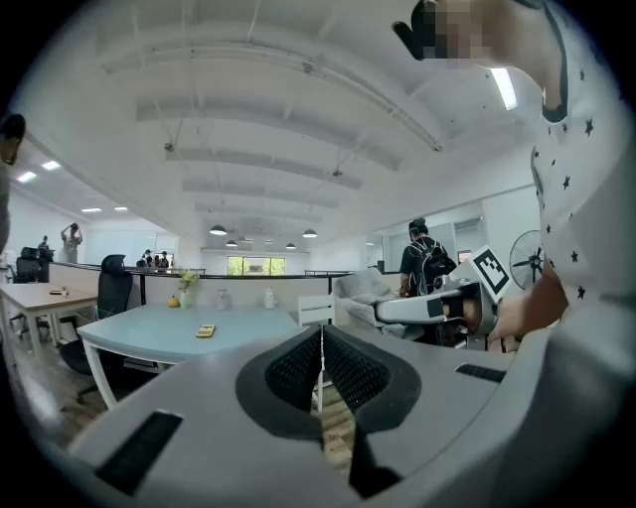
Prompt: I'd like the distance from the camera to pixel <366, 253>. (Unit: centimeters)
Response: 497.2 cm.

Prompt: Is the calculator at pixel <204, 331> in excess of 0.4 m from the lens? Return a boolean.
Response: True

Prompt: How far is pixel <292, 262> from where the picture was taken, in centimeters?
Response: 594.6 cm.

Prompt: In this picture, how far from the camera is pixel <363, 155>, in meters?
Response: 2.826 m.

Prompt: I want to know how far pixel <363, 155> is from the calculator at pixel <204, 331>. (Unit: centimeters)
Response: 368.1 cm.

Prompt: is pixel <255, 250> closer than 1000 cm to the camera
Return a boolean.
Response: True

